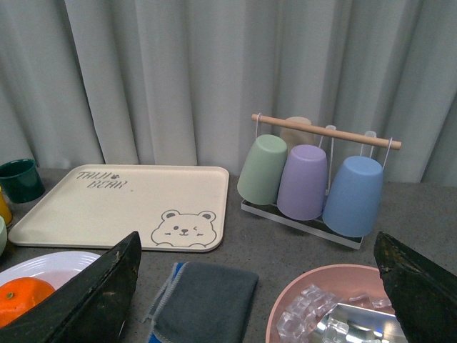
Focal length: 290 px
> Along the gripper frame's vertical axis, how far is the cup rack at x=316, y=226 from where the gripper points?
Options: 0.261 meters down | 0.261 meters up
0.261 meters down
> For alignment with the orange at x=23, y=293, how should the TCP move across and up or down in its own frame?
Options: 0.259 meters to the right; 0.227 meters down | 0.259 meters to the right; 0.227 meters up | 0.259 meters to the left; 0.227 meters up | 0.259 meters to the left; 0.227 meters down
0.259 meters to the left; 0.227 meters down
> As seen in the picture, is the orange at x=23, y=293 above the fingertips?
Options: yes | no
no
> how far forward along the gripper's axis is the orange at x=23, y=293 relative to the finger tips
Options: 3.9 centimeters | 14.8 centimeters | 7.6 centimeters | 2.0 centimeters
14.8 centimeters
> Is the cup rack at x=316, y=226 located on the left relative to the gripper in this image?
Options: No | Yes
No
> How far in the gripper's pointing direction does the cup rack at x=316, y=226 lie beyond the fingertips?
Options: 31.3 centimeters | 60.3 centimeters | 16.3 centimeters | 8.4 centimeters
31.3 centimeters
